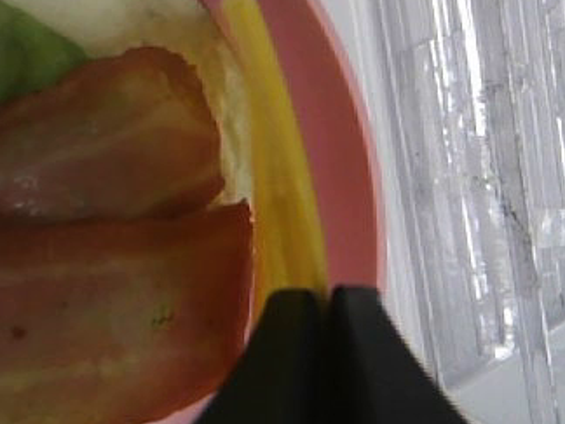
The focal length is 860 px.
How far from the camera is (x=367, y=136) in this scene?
0.694 feet

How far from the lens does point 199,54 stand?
18.7 cm

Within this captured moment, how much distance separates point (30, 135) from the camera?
0.522ft

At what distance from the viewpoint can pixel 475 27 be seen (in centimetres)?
21.7

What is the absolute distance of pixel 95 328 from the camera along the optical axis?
0.562 feet

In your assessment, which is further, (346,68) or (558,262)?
(558,262)

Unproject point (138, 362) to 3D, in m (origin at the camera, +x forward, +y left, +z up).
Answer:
(0.179, 0.029, -0.030)

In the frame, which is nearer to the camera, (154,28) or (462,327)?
(154,28)

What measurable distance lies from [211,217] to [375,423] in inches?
4.18

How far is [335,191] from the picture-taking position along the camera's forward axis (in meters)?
0.218

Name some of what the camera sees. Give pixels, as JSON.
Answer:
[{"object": "cheese", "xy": [276, 178]}]

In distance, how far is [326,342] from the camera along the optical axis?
106 millimetres

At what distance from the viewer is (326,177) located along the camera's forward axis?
217 millimetres

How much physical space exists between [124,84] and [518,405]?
167 millimetres

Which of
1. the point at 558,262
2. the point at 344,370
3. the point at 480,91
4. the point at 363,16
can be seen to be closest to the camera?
the point at 344,370

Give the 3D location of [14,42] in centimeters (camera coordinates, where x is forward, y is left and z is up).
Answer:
(16.0, 5.0, 3.1)

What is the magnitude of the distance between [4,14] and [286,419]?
10.7 centimetres

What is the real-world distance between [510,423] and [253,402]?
0.234 m
